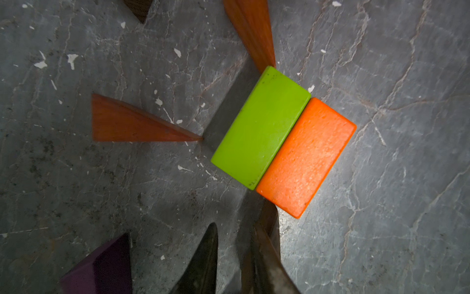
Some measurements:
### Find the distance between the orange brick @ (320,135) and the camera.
roughly 8.8 cm

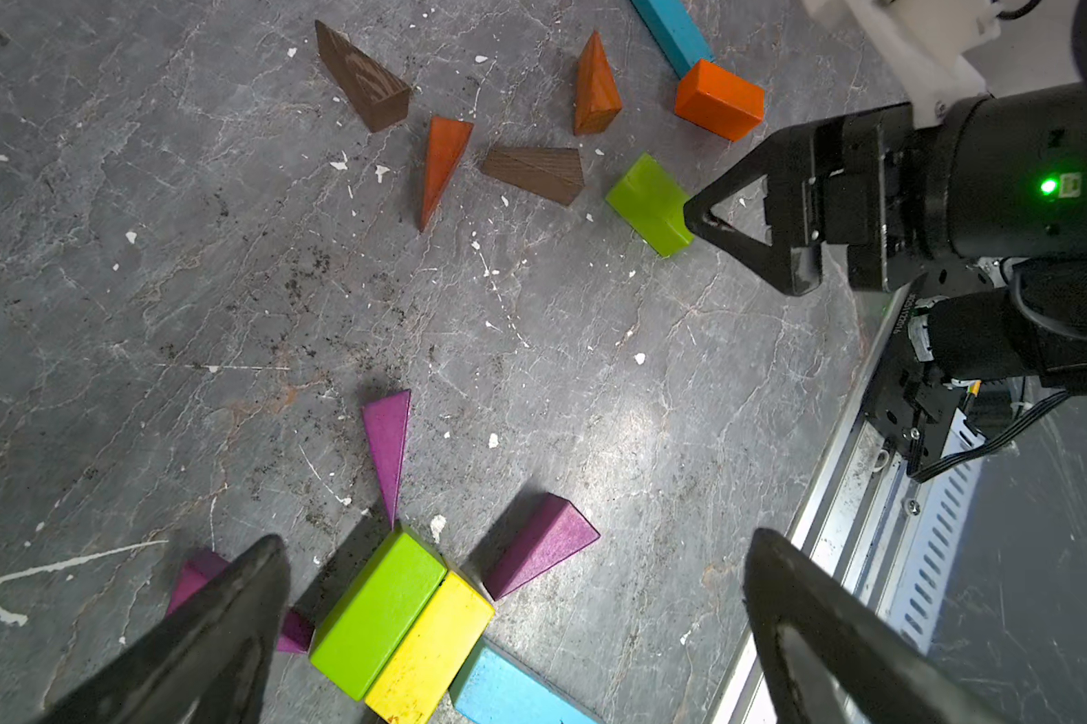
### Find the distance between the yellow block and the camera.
roughly 21.1 cm

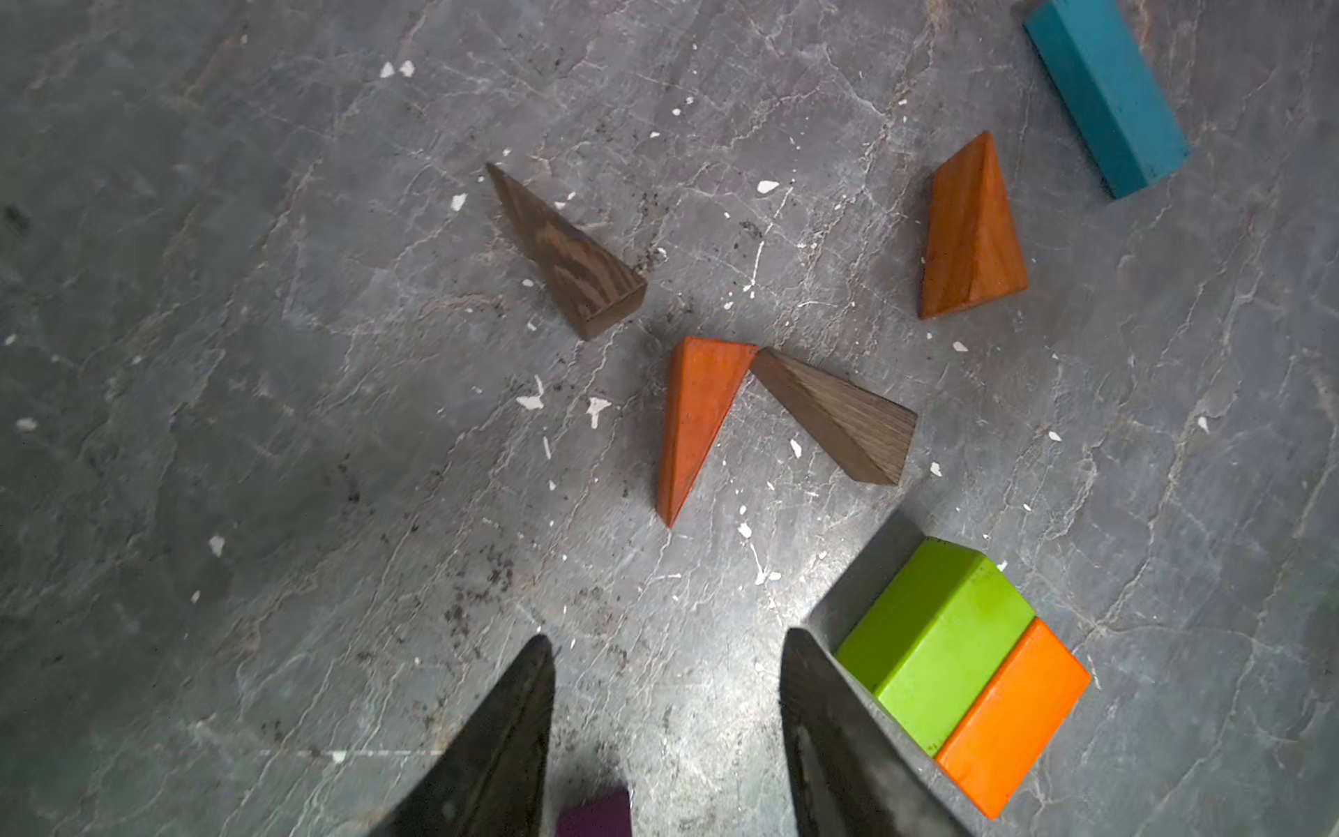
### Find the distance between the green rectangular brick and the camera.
roughly 15.4 cm

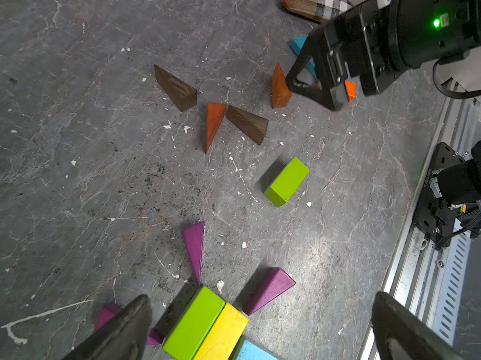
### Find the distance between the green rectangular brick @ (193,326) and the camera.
roughly 21.5 cm

